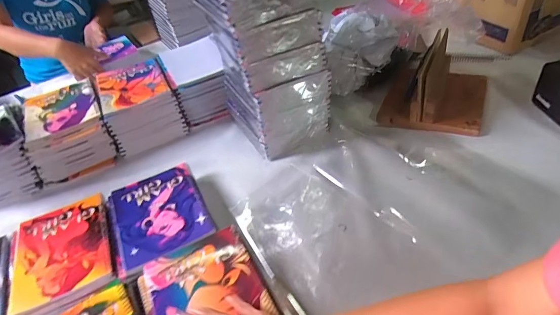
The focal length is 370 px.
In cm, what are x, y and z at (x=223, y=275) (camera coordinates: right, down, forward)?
(-8.2, 16.9, 52.4)

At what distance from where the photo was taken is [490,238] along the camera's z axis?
0.54 meters

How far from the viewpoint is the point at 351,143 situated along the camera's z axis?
73.8 centimetres

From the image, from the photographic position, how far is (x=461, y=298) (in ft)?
1.10

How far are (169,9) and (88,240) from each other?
0.67m

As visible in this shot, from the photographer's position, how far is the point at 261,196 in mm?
683

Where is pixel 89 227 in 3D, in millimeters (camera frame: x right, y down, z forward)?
(-325, 120, 626)

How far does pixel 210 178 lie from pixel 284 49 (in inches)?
11.27

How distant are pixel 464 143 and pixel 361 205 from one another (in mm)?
254

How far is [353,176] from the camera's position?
2.236 feet

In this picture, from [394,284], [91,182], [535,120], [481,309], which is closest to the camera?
[481,309]

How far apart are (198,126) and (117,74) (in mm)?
227

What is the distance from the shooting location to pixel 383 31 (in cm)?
80.4

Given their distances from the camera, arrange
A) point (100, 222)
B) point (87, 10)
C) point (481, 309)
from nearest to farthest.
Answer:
point (481, 309) < point (100, 222) < point (87, 10)

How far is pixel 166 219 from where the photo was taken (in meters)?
0.62

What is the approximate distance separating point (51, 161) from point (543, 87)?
3.245 ft

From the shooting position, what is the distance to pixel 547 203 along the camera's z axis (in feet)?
1.89

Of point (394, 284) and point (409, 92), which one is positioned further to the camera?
point (409, 92)

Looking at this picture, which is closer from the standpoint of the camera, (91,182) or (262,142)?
(262,142)

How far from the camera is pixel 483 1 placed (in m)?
0.88

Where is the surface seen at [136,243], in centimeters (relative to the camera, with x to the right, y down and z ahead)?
(-23.1, 13.8, 58.9)

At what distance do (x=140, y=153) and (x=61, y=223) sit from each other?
9.02 inches

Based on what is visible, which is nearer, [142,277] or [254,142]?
[142,277]
